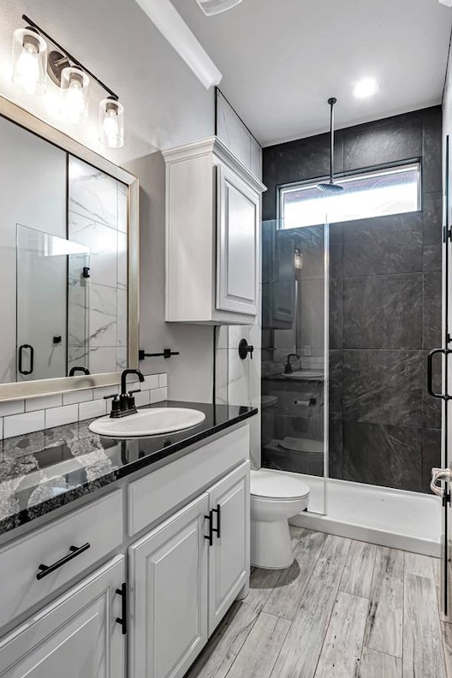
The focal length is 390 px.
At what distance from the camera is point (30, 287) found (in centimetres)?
137

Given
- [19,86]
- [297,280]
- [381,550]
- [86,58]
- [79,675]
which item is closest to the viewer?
[79,675]

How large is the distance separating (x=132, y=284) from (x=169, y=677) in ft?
4.81

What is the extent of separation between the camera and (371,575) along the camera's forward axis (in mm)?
2040

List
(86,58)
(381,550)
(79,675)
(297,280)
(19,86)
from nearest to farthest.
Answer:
(79,675) → (19,86) → (86,58) → (381,550) → (297,280)

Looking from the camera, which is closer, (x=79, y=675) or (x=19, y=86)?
(x=79, y=675)

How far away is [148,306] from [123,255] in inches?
11.3

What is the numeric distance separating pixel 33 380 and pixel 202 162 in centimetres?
130

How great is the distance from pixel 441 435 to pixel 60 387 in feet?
8.27

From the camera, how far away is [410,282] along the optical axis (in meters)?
2.88

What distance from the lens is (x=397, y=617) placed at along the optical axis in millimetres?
1734

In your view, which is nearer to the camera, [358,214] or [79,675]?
[79,675]

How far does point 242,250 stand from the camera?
224cm

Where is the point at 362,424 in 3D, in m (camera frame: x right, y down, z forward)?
(1.08, 0.67, 3.06)

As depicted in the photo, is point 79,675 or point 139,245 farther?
point 139,245

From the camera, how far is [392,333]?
2949 mm

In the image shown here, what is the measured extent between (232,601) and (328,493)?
1429 millimetres

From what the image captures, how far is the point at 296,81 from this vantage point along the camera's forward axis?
257cm

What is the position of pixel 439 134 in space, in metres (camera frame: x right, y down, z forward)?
(1.54, -1.47, 2.76)

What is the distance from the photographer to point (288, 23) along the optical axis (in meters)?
2.10

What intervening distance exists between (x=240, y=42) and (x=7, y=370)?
218 cm

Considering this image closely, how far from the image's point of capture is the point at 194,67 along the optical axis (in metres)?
2.32

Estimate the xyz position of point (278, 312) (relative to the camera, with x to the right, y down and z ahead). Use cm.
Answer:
(41, -21, 299)
